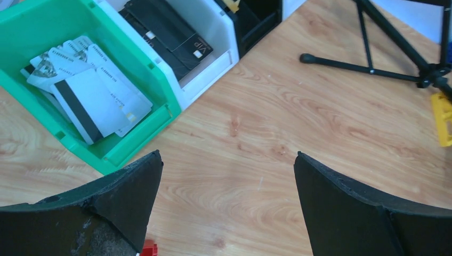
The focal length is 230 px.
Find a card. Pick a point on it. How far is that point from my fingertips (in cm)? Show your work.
Where the fingertips would meet: pixel (228, 157), depth ~ 14.9 cm
Card: pixel (98, 117), depth ~ 28.2 cm
Forward = object depth - fingertip depth = 28.2 - 14.9 = 13.3 cm
Right of the fingertips ~ -16.1 cm
Down from the fingertips ~ -3.3 cm
Straight-line distance = sqrt(forward**2 + right**2 + down**2) = sqrt(13.3**2 + (-16.1)**2 + (-3.3)**2) = 21.1 cm
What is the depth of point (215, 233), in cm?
32.2
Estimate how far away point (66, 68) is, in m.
0.282
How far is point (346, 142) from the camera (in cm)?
43.7
